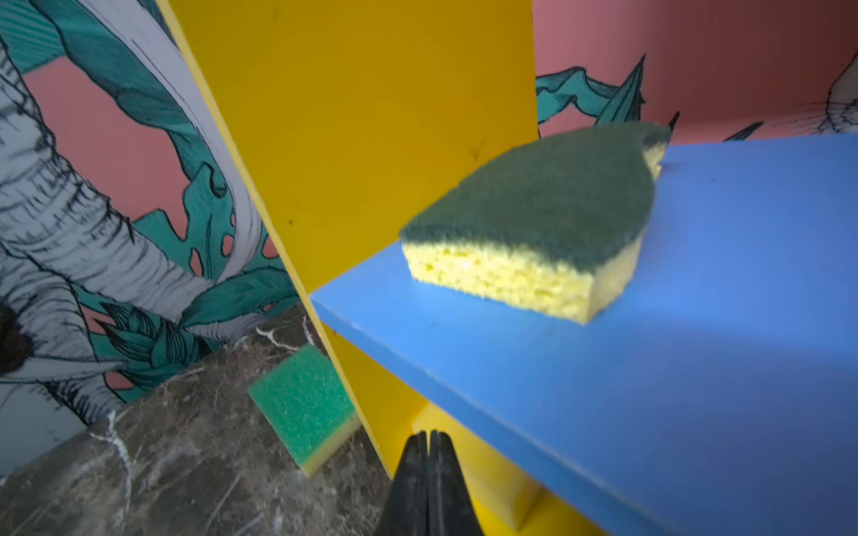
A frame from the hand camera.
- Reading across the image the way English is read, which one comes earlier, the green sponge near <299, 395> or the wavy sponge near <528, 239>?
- The green sponge.
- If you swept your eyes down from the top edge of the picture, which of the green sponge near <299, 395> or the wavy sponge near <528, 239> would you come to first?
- The wavy sponge.
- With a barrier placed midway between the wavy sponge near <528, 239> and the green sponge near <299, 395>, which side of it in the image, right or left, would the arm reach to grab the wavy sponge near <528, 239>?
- Right.
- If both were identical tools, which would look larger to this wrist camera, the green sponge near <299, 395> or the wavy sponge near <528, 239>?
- The wavy sponge.
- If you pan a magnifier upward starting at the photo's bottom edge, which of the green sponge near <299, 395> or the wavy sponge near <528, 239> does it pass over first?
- The green sponge.
